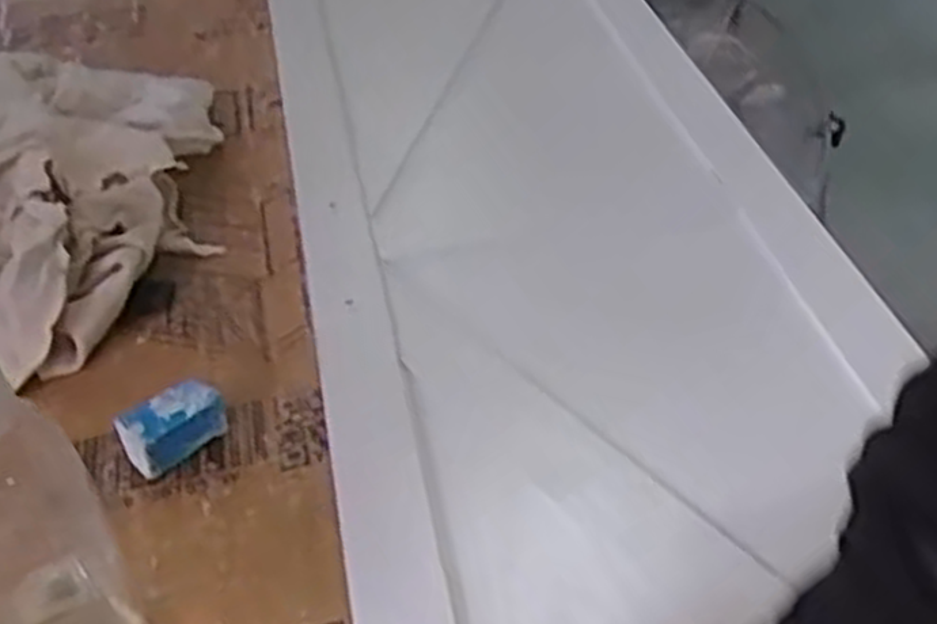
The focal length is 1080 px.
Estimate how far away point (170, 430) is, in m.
0.52
